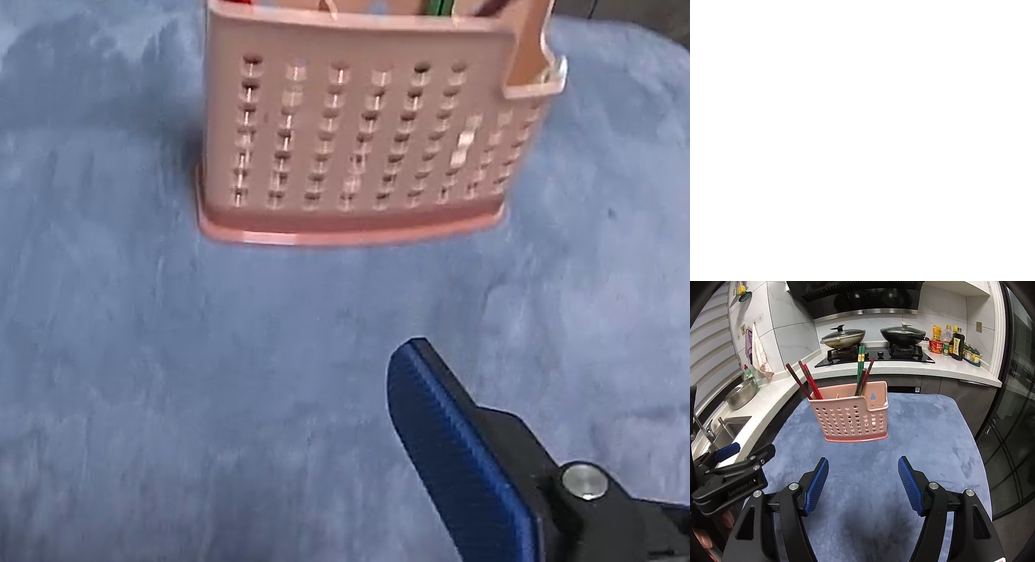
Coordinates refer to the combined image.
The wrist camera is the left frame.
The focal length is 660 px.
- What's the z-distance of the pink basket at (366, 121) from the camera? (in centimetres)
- 30.6 centimetres.
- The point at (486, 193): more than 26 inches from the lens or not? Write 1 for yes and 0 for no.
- 0
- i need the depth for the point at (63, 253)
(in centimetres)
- 33.2 centimetres.
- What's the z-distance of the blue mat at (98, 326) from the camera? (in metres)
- 0.314 metres.
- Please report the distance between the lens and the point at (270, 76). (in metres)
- 0.270 metres.
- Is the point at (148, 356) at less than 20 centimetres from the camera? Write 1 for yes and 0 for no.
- 0
